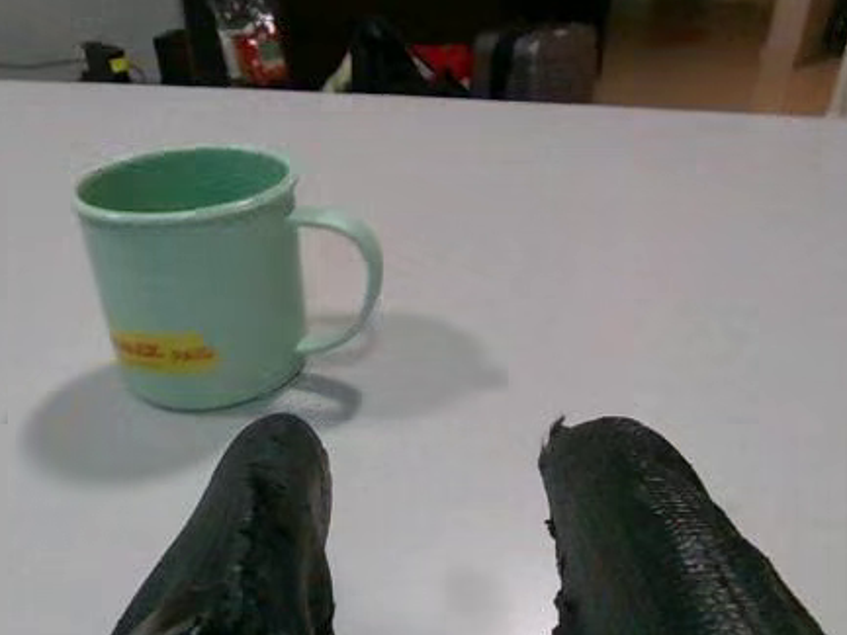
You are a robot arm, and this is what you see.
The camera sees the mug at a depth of 25.9 cm.
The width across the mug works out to 9.4 cm.
